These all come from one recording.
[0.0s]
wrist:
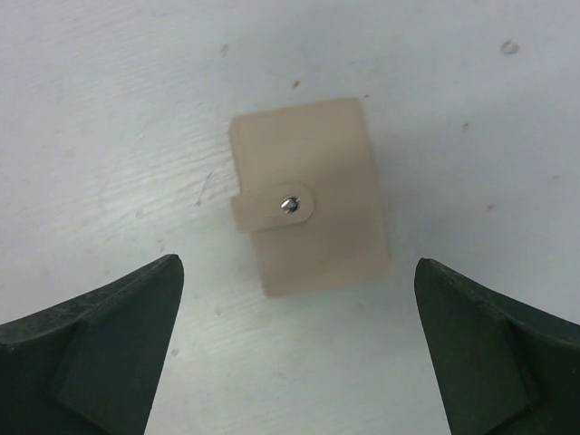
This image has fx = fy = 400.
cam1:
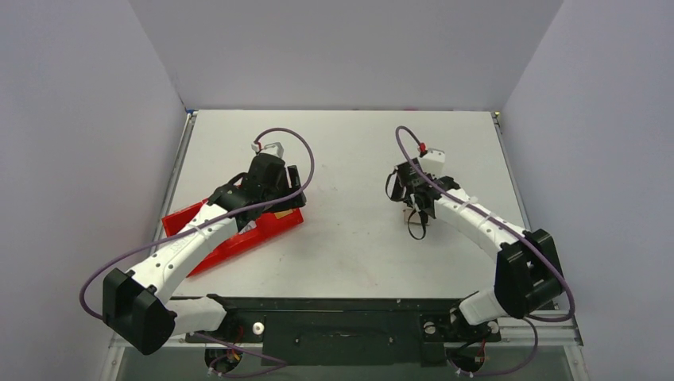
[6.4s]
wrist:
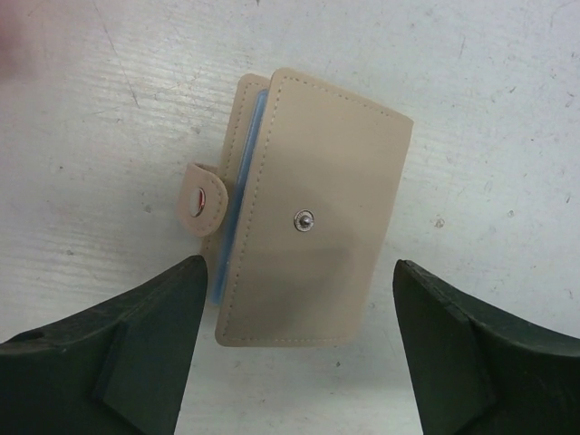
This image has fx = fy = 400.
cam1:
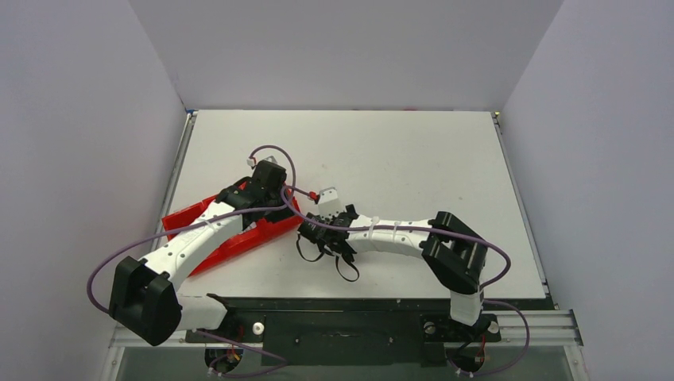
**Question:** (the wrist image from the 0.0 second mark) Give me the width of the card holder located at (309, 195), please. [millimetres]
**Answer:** 89 millimeters.

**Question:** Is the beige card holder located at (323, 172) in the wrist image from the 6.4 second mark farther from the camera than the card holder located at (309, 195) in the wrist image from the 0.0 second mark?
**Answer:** No.

